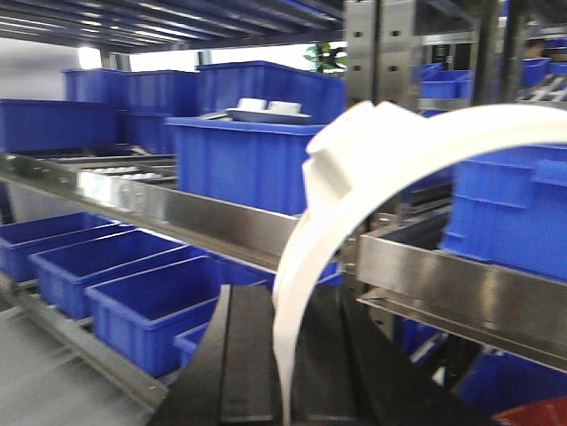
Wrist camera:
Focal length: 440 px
Operator: What distance is pixel <541, 259> from the camera at? Reply in plain English.
Robot: In this image, the depth of pixel <541, 259> is roughly 514 millimeters.
Operator: What distance is pixel <257, 358> from the camera at? Reply in plain English.
Robot: In this image, the depth of pixel <257, 358> is roughly 86 millimeters.
Operator: What distance is pixel <382, 297> from the camera at? Reply in plain English.
Robot: In this image, the depth of pixel <382, 297> is roughly 699 millimeters.
